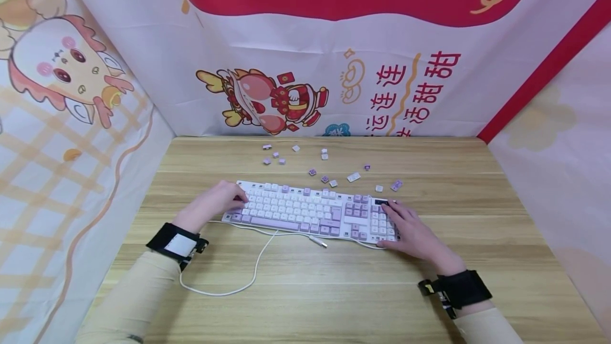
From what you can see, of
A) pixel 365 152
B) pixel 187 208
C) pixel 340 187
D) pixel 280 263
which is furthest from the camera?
pixel 365 152

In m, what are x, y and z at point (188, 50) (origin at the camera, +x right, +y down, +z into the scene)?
(-0.286, -0.315, 0.538)

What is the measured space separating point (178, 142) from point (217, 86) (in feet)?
0.81

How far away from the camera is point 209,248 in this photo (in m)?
0.53

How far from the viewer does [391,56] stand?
54.2cm

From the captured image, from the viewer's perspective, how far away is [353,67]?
1.861ft

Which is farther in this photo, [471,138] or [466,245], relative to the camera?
[471,138]

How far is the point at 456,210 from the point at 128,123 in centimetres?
84.6

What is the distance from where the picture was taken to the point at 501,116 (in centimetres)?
66.8

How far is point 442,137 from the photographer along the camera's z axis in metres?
0.77

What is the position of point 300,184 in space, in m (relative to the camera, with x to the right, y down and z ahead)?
(-0.028, 0.038, 0.633)

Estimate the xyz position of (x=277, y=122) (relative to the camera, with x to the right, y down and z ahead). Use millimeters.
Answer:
(-97, -164, 689)

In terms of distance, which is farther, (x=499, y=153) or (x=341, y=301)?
(x=499, y=153)

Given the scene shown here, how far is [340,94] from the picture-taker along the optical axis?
0.63m

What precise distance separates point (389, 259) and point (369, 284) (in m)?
0.08

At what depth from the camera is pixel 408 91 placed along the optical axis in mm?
612

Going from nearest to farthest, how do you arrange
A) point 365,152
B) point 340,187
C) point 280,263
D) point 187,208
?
point 187,208 → point 280,263 → point 340,187 → point 365,152

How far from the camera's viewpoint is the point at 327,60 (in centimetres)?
52.5

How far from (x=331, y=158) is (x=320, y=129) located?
0.12m

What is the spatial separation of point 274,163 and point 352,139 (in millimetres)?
269

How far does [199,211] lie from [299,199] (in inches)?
9.21

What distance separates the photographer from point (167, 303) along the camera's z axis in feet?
1.54

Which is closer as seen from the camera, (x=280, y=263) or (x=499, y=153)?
(x=280, y=263)
